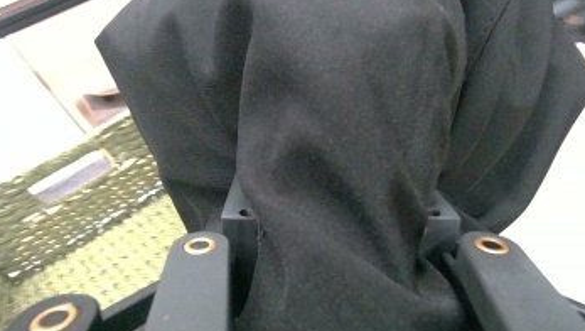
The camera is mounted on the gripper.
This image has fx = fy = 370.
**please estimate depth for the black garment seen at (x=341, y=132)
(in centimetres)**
6.8cm

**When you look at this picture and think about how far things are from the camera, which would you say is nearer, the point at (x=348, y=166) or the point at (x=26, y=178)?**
The point at (x=348, y=166)

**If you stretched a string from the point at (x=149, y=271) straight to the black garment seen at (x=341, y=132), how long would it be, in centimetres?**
36.8cm

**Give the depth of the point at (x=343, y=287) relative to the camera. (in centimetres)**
6.4cm

